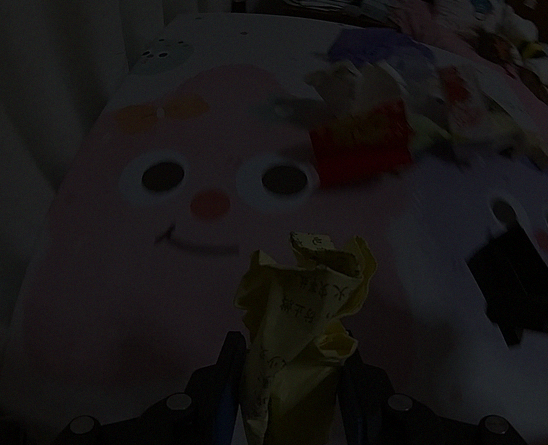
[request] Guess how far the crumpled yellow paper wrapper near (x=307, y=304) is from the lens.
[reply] 9.5 centimeters.
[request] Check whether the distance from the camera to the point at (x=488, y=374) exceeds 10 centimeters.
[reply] Yes.
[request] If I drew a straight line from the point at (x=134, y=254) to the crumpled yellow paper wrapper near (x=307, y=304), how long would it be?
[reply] 19.6 centimeters.
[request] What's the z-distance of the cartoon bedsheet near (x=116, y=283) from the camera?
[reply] 23.4 centimeters.
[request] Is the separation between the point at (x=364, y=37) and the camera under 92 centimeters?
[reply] Yes.
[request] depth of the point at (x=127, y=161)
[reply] 30.4 centimeters.
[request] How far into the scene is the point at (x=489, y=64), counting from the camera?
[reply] 86.3 centimeters.
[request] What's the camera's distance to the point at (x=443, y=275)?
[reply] 25.2 centimeters.
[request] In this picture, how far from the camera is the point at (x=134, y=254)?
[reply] 24.8 centimeters.
